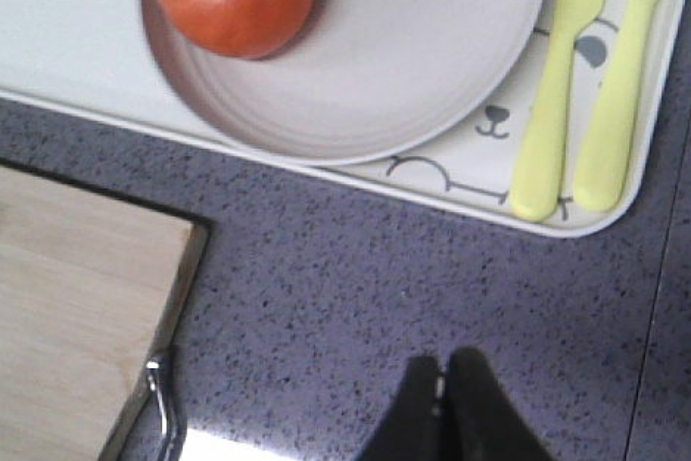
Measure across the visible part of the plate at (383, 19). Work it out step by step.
Physical size ≈ 18.7 cm
Endpoints: (143, 19), (535, 19)
Size in the image = 535 - 143 = 392 px
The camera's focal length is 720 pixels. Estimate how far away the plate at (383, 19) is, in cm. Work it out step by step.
Distance = focal length * physical size / size in the image = 720 * 18.7 / 392 = 34.3 cm
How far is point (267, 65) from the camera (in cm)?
36.8
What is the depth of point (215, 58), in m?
0.370
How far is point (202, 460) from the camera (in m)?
0.329
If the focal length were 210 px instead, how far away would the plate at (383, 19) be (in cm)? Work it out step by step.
Distance = focal length * physical size / size in the image = 210 * 18.7 / 392 = 10.0 cm
